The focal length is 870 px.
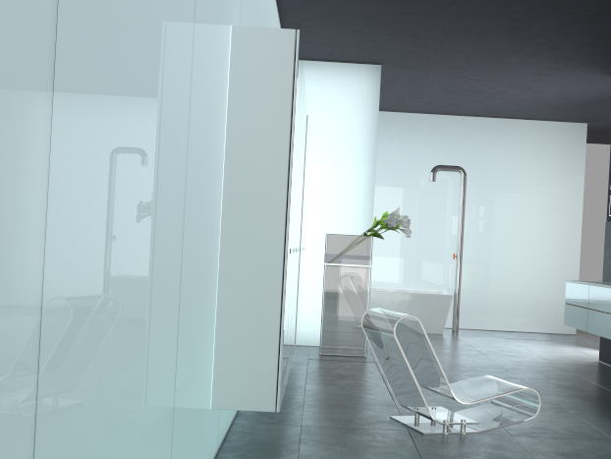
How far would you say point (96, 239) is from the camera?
228 cm

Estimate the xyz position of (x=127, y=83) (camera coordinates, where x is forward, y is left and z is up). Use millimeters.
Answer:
(2540, 511, 420)

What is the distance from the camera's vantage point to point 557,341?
45.6 feet

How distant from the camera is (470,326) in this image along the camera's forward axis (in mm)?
15277

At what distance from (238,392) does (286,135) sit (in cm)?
151

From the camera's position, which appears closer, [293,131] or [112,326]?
[112,326]

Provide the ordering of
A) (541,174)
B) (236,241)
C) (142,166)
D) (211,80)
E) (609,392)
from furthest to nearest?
(541,174) > (609,392) > (236,241) > (211,80) > (142,166)

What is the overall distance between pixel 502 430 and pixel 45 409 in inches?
204

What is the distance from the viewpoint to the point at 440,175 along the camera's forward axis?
50.3 ft

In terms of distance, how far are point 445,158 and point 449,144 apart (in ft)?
0.83

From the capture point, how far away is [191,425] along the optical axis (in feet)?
13.9

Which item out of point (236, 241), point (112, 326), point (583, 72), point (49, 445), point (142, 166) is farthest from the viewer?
point (583, 72)

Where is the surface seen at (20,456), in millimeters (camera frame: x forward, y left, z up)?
(1767, 572, -456)

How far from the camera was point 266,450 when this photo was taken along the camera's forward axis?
5.59 metres

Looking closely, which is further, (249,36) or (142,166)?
(249,36)

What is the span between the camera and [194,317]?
4188 millimetres

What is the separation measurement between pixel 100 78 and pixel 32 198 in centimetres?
57

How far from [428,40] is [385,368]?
4.80 meters

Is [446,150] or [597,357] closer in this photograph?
[597,357]

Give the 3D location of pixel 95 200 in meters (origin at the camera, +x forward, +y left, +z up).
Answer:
(2.26, 0.54, 0.07)

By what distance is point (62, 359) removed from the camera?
2.03 meters

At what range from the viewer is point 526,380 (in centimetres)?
927

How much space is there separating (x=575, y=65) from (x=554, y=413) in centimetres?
523
